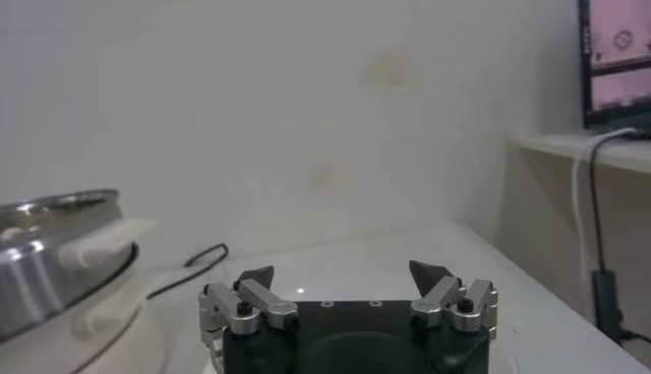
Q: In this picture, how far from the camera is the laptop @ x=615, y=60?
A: 55.2 centimetres
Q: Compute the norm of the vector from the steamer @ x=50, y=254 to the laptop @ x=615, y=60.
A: 80.7 centimetres
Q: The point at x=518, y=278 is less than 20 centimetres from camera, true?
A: no
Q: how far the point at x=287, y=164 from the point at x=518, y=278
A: 44.0 centimetres
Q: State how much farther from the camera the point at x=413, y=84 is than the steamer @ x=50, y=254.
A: 36.9 centimetres
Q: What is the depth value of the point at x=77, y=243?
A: 28.9 centimetres
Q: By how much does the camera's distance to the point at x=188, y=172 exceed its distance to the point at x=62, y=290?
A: 39.0 centimetres
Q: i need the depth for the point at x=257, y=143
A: 65.7 centimetres
